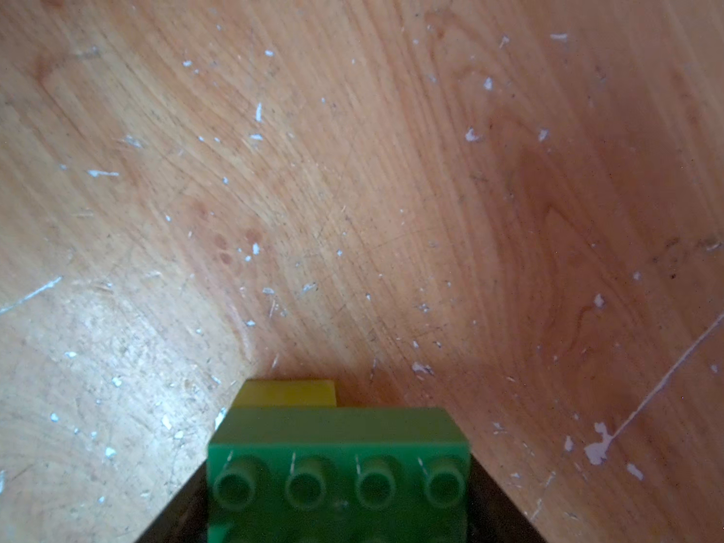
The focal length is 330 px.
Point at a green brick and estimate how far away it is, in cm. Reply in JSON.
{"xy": [338, 487], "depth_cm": 7.2}
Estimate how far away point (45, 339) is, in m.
0.106
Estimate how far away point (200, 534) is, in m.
0.064
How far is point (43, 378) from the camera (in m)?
0.107
